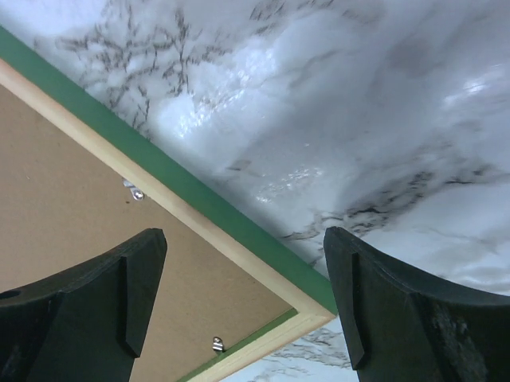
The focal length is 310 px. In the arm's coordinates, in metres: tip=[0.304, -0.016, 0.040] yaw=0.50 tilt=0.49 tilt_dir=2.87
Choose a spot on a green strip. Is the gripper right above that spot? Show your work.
Green strip: at (94, 114)
Where the gripper would land: (264, 203)
Error right in the picture ≈ -0.093 m
Error up in the picture ≈ 0.045 m
Picture right, in the arm's axes = (cos(yaw), sin(yaw)) = (cos(0.50), sin(0.50)) = (0.878, 0.479)
Picture up, in the arm's axes = (-sin(yaw), cos(yaw)) = (-0.479, 0.878)
Move = error right · picture right + error up · picture up = -0.093 · (0.878, 0.479) + 0.045 · (-0.479, 0.878) = (-0.103, -0.005) m
New position = tip + move = (0.304, -0.016) + (-0.103, -0.005) = (0.201, -0.021) m
Length of the move = √((-0.103)² + (-0.005)²) = 0.103 m
Lined up (within 0.02 m)? 0.103 ≥ 0.02, so no
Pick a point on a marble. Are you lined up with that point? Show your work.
Marble: at (353, 114)
Where the gripper would land: (264, 203)
Error right in the picture ≈ 0.040 m
Error up in the picture ≈ 0.054 m
Picture right, in the arm's axes = (cos(yaw), sin(yaw)) = (cos(0.50), sin(0.50)) = (0.878, 0.479)
Picture up, in the arm's axes = (-sin(yaw), cos(yaw)) = (-0.479, 0.878)
Move = error right · picture right + error up · picture up = 0.040 · (0.878, 0.479) + 0.054 · (-0.479, 0.878) = (0.009, 0.067) m
New position = tip + move = (0.304, -0.016) + (0.009, 0.067) = (0.313, 0.051) m
Length of the move = √(0.009² + 0.067²) = 0.068 m
Lined up (within 0.02 m)? 0.068 ≥ 0.02, so no
